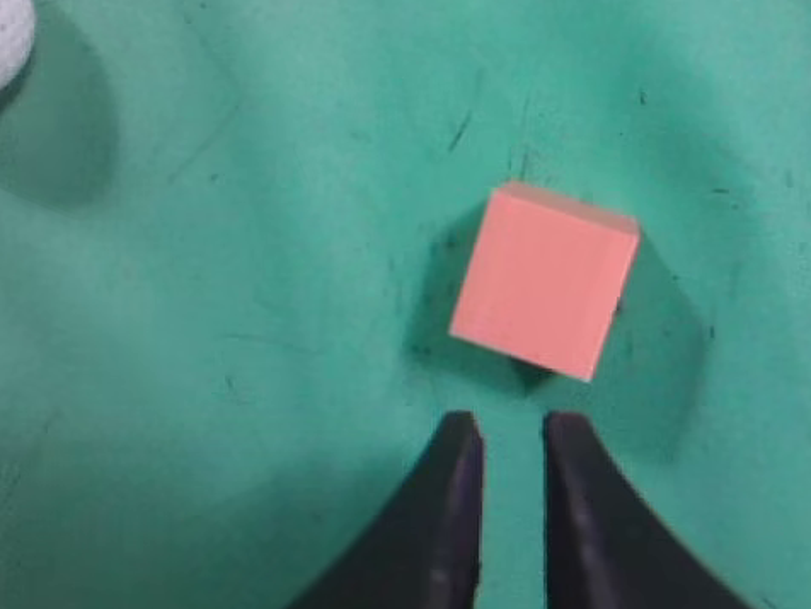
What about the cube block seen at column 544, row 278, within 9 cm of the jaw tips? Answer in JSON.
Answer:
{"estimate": true}
